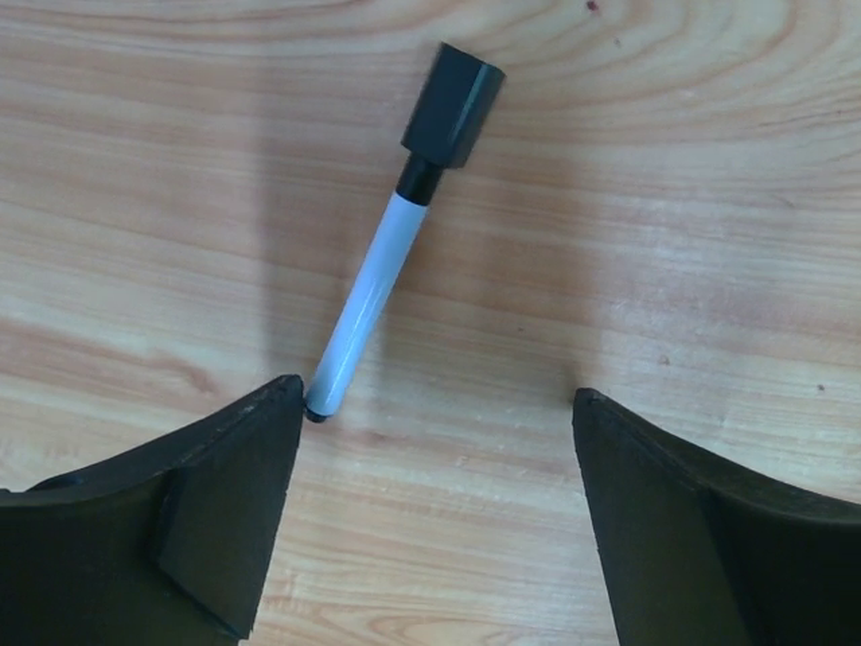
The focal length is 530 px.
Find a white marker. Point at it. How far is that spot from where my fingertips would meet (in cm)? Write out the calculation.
Where the fingertips would meet: at (436, 393), depth ≈ 14.9 cm
White marker: at (462, 86), depth ≈ 11.5 cm
Forward = object depth − fingertip depth = 11.5 − 14.9 = -3.4 cm
Right of the fingertips ≈ 0.6 cm
Down from the fingertips ≈ -7.1 cm
Distance = √(forward² + right² + down²) = √((-3.4)² + 0.6² + (-7.1)²) = 7.9 cm
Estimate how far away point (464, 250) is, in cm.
13.8
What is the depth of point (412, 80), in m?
0.122
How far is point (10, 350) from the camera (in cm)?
16.2
